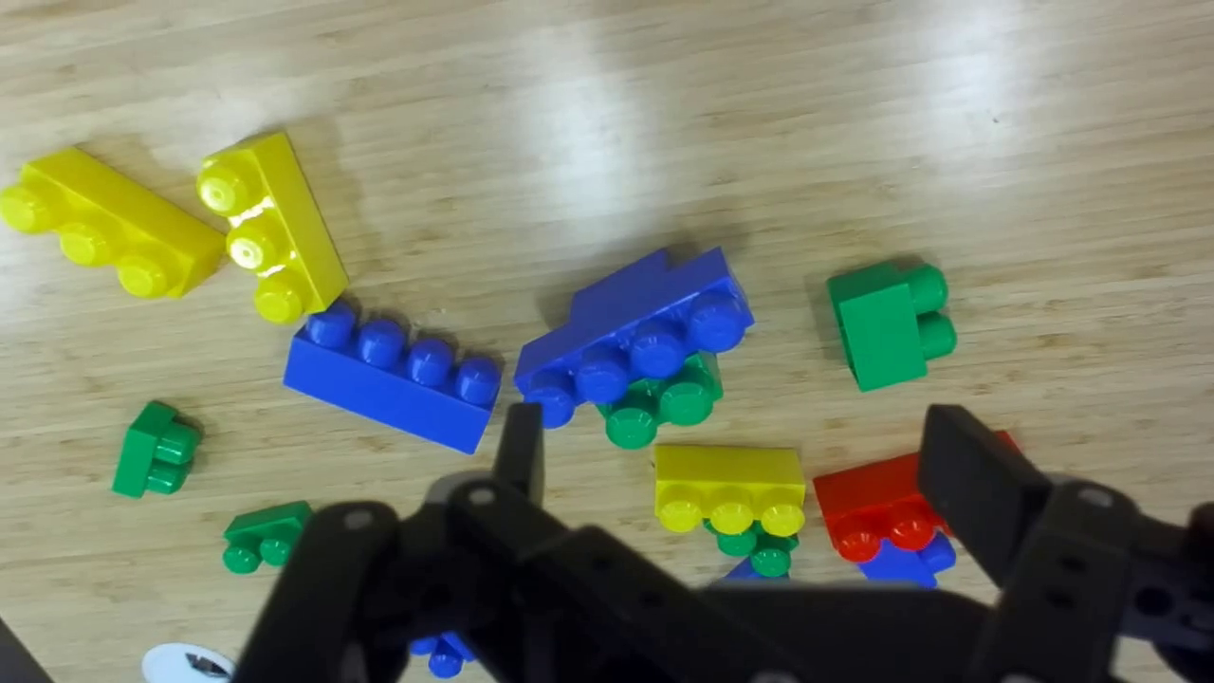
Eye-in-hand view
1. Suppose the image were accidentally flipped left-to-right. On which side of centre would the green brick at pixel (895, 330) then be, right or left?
left
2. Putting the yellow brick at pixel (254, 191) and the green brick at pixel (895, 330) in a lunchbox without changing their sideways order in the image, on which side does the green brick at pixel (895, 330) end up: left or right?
right
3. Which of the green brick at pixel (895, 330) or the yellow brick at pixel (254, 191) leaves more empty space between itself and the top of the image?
the green brick
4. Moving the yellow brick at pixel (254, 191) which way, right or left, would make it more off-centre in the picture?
left
